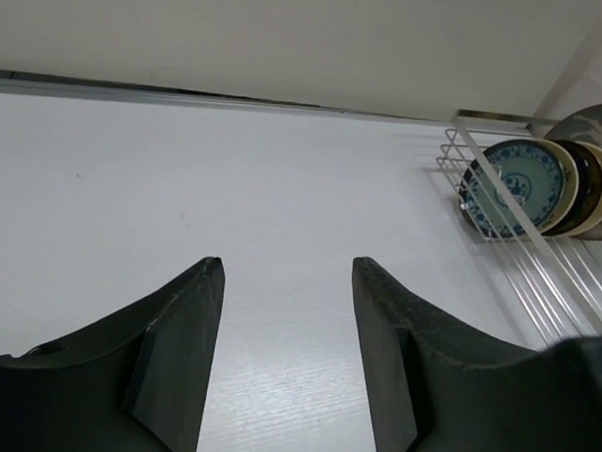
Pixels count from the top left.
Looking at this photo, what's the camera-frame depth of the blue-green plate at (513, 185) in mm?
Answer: 642 mm
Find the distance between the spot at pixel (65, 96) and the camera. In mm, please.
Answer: 616 mm
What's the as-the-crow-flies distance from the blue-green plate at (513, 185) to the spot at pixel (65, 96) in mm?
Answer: 655 mm
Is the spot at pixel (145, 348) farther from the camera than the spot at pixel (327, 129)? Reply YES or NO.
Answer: NO
